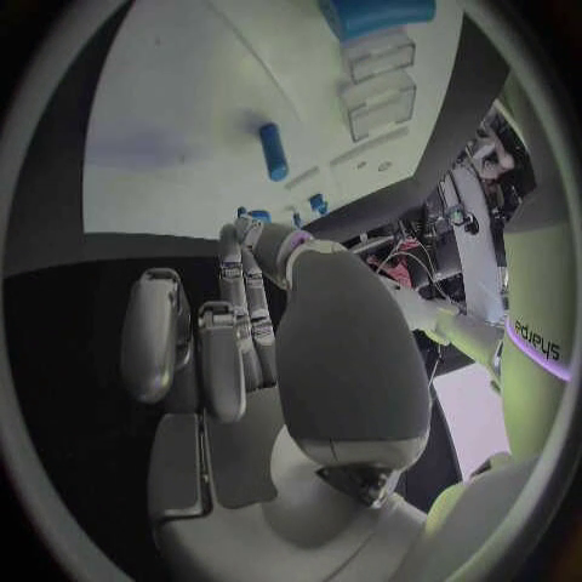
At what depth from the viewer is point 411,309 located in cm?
35.3

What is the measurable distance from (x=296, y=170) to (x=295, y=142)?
0.141 feet

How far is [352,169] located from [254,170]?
13.9 cm

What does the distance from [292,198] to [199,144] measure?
0.16 m

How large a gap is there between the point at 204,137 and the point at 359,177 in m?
0.23

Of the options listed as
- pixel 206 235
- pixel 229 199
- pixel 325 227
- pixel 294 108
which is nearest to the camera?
pixel 294 108

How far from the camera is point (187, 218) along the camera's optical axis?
0.633ft

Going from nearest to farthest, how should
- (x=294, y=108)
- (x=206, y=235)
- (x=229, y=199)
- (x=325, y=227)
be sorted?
(x=294, y=108) < (x=229, y=199) < (x=206, y=235) < (x=325, y=227)

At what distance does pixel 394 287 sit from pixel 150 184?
0.47 metres

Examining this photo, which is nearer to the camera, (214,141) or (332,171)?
(214,141)

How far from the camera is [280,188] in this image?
0.21 m

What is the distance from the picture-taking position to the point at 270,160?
104mm

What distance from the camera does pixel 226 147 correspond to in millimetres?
121

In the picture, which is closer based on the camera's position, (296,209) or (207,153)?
(207,153)

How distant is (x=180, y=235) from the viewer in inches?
8.73

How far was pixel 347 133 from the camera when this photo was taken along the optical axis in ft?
0.46

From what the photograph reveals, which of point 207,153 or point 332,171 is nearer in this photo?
point 207,153

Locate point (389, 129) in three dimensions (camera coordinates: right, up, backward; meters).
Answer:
(0.122, 0.153, -0.133)

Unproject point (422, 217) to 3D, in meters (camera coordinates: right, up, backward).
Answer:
(0.548, 0.235, -0.495)

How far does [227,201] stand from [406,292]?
1.446 feet

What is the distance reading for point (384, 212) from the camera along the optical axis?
1.505 ft

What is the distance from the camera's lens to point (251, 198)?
0.694 ft

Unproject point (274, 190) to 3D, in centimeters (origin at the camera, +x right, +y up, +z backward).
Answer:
(-1.7, 11.2, -21.3)
